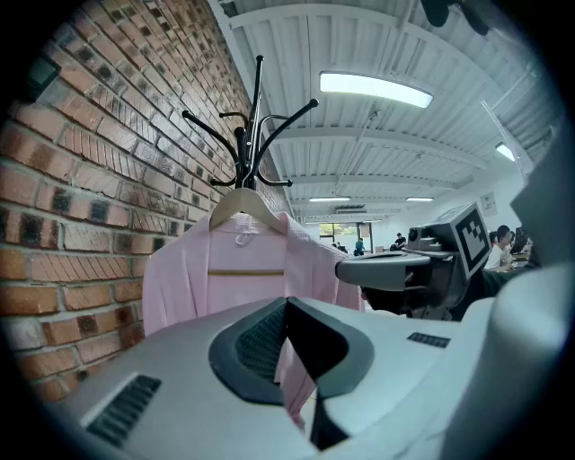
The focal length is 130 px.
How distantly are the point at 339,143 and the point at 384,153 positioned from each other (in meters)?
1.070

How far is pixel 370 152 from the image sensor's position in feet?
7.625

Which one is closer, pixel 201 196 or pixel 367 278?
pixel 367 278

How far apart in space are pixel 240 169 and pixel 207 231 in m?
0.172

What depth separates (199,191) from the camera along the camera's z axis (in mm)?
511

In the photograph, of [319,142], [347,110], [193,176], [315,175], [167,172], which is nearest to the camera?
[167,172]

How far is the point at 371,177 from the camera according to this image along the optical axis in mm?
3076

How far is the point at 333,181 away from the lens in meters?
3.218

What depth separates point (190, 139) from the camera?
42.4cm

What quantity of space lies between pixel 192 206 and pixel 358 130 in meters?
2.452

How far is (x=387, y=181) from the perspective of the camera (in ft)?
9.879

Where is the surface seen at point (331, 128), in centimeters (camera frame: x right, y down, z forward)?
(66.1, -157.9, 181.2)

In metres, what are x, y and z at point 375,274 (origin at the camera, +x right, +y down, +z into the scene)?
(0.087, 0.047, 0.119)

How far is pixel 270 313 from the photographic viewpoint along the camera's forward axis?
8.0 cm

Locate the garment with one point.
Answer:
(238, 279)

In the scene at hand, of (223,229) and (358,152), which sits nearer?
(223,229)

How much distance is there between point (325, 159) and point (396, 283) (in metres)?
3.065

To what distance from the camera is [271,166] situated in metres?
1.927
